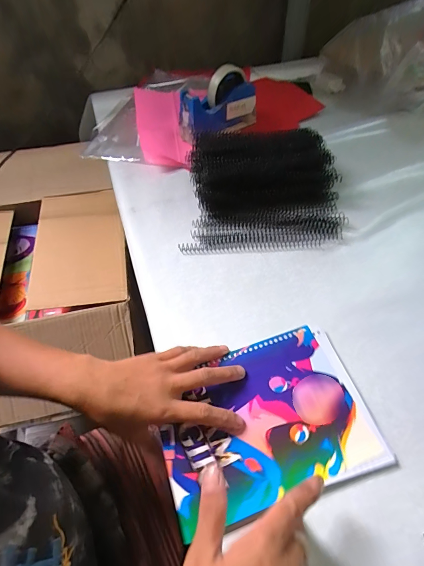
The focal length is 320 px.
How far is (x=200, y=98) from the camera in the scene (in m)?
0.61

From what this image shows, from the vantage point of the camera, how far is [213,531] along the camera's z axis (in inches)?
8.01

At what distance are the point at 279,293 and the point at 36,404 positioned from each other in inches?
17.76

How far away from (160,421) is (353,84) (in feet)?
2.75

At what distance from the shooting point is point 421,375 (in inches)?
13.96

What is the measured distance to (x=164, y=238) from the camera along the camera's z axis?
486 millimetres

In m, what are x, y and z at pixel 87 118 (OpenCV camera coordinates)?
(-0.321, -0.423, 0.816)

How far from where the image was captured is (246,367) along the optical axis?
0.35 m

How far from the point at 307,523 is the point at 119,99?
2.764ft

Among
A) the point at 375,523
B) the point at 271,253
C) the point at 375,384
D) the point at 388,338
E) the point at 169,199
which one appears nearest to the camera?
the point at 375,523

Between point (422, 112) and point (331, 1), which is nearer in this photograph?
point (422, 112)

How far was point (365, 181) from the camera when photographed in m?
0.57

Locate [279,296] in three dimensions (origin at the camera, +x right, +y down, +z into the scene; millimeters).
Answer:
(89, 18, 416)

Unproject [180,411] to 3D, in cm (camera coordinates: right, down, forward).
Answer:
(-2.9, 12.0, 29.8)

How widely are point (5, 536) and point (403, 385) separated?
0.37 meters

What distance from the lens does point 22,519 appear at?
203 mm

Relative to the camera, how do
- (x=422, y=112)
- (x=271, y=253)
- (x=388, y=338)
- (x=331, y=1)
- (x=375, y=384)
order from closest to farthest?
(x=375, y=384), (x=388, y=338), (x=271, y=253), (x=422, y=112), (x=331, y=1)

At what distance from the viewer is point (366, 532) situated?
268mm

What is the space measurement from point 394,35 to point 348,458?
85.8 centimetres

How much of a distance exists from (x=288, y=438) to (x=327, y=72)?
33.36 inches

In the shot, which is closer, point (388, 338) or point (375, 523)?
point (375, 523)

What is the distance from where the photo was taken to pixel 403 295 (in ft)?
1.38

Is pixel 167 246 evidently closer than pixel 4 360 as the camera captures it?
No
